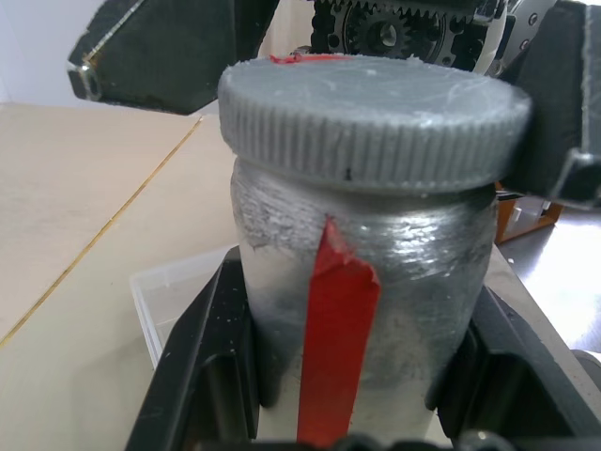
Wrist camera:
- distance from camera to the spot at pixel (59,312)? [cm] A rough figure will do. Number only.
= 26
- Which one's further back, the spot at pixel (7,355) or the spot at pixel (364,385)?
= spot at pixel (7,355)
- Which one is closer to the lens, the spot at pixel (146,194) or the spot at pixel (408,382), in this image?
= spot at pixel (408,382)
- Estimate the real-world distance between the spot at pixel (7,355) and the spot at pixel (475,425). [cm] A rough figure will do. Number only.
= 28
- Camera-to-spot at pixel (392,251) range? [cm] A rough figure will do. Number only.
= 5
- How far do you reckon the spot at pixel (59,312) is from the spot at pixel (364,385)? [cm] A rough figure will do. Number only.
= 28
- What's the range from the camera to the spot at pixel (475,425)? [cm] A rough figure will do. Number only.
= 6
